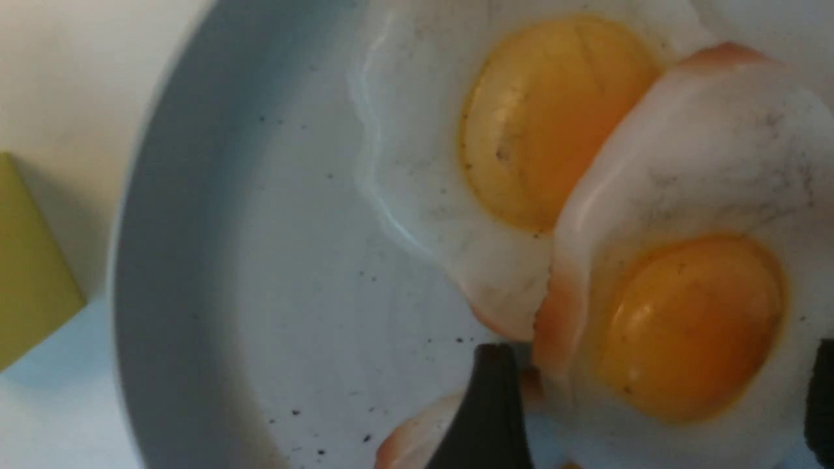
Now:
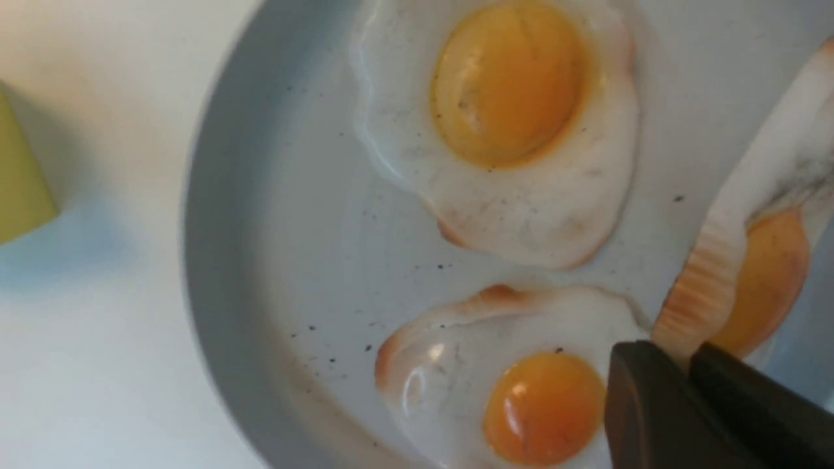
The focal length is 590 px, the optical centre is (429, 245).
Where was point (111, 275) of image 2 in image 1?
hidden
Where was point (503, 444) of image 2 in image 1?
out of view
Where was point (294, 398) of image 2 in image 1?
out of view
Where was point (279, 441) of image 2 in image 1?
out of view
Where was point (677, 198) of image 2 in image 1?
out of view
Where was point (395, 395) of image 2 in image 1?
out of view
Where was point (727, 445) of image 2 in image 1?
on the gripper
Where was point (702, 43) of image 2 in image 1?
out of view
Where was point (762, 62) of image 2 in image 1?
out of view
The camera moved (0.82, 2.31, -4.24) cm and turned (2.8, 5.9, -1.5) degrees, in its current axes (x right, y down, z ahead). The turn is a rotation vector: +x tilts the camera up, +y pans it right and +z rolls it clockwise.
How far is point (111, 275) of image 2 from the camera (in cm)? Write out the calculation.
Match in image 1: hidden, so can't triangulate
Estimated depth ≈ 15.9 cm
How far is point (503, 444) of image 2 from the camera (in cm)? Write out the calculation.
Match in image 1: out of view, so can't triangulate
Estimated depth ≈ 18.1 cm
